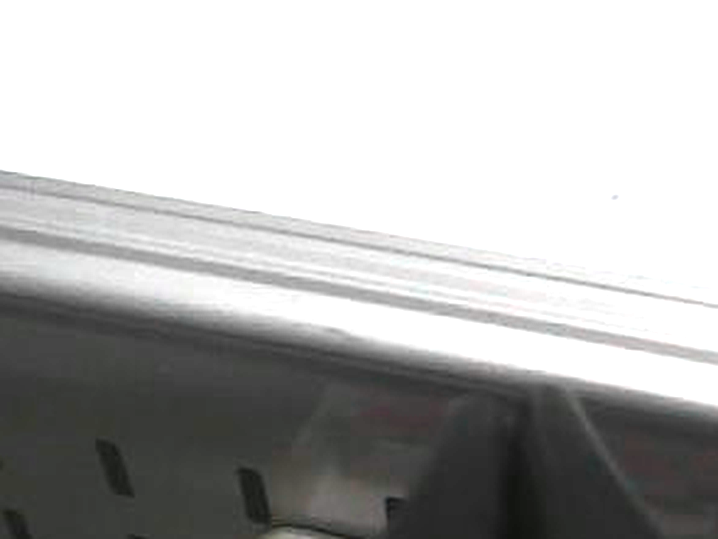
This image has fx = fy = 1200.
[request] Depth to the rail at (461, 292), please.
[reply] Approx. 20.1 centimeters
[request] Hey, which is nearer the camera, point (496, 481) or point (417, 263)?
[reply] Point (496, 481)
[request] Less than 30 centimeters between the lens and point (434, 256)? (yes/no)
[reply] Yes
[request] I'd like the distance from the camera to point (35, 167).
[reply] Approx. 22.9 centimeters
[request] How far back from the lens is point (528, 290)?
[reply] Approx. 19.9 centimeters
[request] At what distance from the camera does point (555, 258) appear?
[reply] Approx. 20.1 centimeters
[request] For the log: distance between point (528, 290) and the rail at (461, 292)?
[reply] Approx. 1.1 centimeters
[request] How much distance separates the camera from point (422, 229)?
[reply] Approx. 20.7 centimeters
